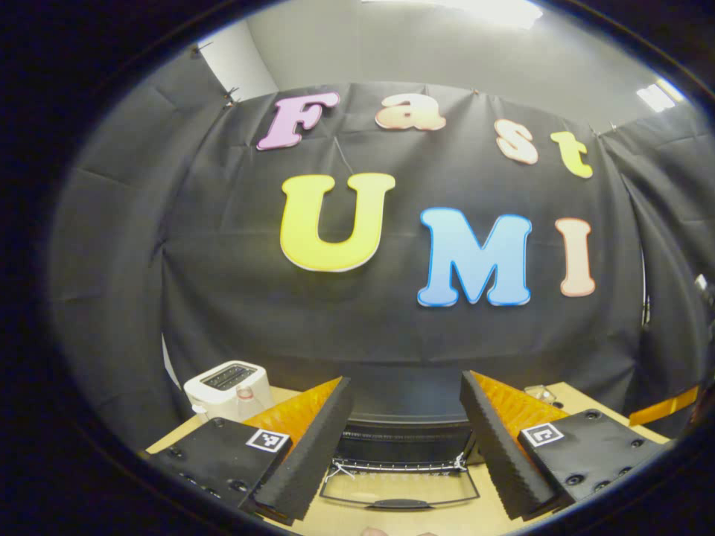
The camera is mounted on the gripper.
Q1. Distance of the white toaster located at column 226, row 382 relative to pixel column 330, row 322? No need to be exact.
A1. Looks like 0.34 meters.

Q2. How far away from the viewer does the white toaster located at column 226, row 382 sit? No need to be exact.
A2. Roughly 0.43 meters from the viewpoint.

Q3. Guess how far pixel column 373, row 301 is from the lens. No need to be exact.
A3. It's 0.63 meters away.

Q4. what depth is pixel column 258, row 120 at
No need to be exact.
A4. Estimated at 0.78 meters.

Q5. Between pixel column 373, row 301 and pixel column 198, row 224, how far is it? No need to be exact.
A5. 0.70 meters or so.

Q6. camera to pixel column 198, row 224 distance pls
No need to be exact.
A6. I'd estimate 0.72 meters.

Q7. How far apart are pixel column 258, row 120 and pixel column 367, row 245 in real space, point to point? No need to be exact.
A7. 0.83 meters

